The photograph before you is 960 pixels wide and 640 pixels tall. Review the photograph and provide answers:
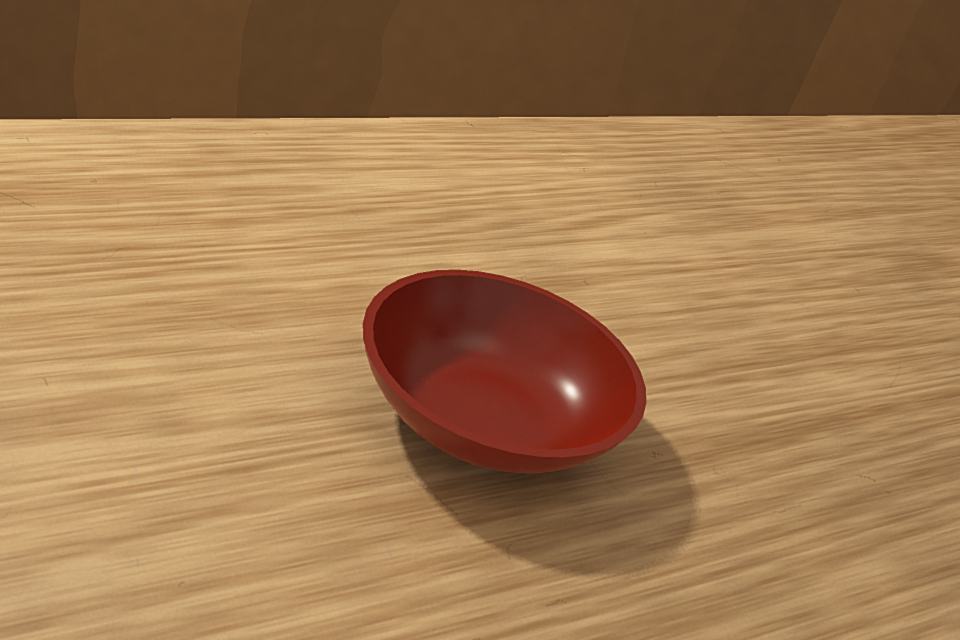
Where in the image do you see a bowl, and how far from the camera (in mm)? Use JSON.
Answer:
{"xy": [501, 371], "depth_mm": 403}

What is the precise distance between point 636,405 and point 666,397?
53 millimetres

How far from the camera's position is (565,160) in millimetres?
543

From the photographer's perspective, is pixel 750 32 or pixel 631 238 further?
pixel 750 32

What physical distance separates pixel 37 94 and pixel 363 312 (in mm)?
292

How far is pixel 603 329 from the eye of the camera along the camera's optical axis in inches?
15.80

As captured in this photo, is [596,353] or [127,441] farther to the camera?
[596,353]

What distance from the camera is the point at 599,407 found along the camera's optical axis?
0.389 meters

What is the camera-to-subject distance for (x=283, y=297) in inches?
16.10

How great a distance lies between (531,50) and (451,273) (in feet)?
1.274

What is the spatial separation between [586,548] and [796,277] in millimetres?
204

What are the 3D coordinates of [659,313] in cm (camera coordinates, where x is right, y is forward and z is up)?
(6.4, 46.5, 0.2)

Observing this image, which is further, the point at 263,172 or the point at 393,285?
the point at 263,172

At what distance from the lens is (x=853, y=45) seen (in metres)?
0.904

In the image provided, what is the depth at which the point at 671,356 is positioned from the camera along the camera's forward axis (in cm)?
44.5

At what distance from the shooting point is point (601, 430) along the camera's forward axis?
1.241 ft

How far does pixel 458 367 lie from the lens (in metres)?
0.398

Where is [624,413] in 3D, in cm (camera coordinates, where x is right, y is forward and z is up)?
(4.1, 37.7, -2.7)
